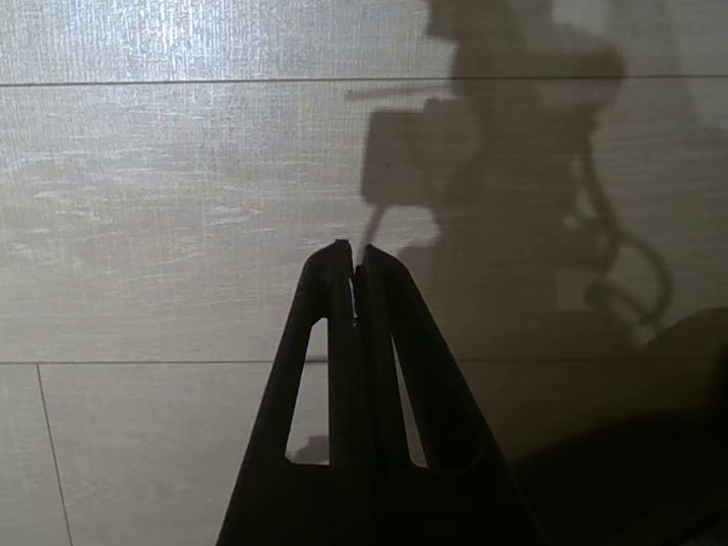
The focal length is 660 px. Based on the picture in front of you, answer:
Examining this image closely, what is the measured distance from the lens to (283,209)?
43.4 cm

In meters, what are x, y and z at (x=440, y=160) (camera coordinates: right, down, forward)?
(0.048, -0.072, 0.433)

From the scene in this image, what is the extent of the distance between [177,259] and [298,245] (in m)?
0.08

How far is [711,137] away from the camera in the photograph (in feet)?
1.46

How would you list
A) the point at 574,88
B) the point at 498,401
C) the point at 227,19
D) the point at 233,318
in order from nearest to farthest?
the point at 227,19, the point at 574,88, the point at 233,318, the point at 498,401

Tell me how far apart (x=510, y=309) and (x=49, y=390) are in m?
0.34

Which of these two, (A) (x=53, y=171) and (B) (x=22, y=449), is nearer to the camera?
(A) (x=53, y=171)

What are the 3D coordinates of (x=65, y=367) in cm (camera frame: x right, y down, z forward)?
(-21.8, 6.9, 46.0)

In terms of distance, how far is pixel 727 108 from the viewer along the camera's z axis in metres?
0.44

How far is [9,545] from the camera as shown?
0.51 m

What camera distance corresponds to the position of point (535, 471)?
0.52 meters

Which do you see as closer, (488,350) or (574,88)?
(574,88)

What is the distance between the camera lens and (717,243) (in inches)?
18.55

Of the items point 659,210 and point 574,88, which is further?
point 659,210

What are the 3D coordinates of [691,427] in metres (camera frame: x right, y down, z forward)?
(0.245, 0.117, 0.520)

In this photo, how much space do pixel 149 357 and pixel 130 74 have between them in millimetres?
195

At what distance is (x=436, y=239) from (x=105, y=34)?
0.24 meters

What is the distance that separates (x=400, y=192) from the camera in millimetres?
438

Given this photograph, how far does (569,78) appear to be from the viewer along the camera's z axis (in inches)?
16.65

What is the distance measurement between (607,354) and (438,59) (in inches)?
9.57

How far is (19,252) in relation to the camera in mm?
427

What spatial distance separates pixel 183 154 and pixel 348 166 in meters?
0.11

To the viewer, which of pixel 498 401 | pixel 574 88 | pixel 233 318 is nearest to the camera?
pixel 574 88
